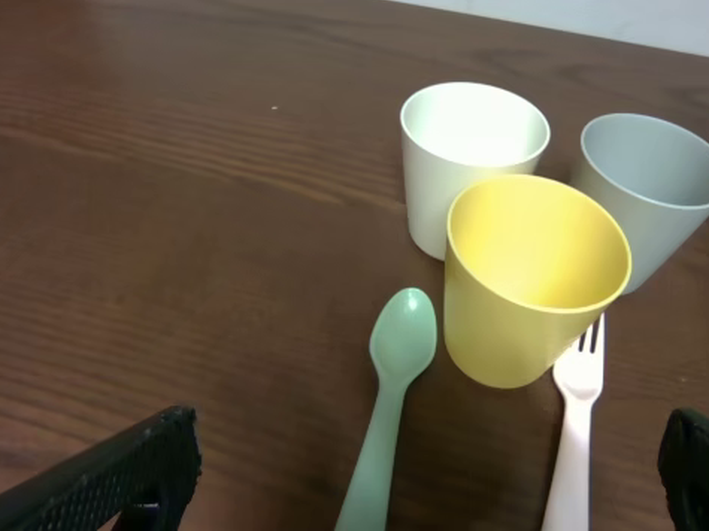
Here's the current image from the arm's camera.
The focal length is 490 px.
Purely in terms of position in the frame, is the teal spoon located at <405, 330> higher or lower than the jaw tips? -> Higher
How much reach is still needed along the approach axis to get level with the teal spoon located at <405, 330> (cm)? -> Approx. 13.8 centimetres
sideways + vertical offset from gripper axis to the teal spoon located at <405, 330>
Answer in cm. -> 0.8 centimetres left, then 6.9 centimetres down
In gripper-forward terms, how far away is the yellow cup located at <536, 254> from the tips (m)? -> Approx. 0.151 metres
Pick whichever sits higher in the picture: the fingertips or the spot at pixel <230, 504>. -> The fingertips
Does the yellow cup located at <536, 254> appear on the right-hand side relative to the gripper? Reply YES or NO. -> YES
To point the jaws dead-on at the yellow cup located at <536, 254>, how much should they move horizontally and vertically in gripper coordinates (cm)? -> 5.8 centimetres right, then 3.1 centimetres down
